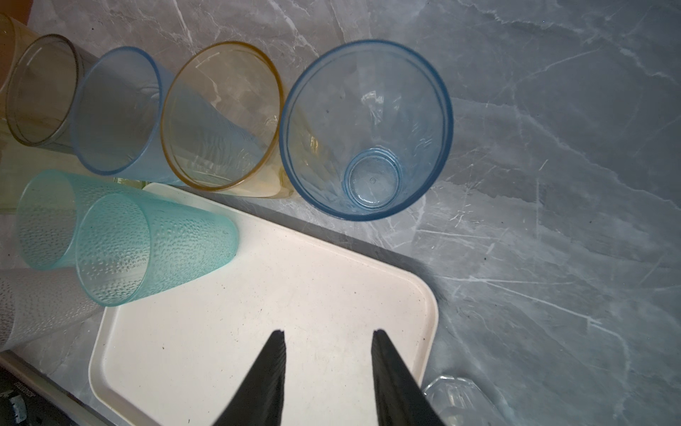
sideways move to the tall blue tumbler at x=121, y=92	0.159 m to the left
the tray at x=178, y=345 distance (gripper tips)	0.293 m
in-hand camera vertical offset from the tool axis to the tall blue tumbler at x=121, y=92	0.078 m up
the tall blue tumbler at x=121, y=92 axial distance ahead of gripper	0.140 m
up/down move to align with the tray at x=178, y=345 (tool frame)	0.186 m down
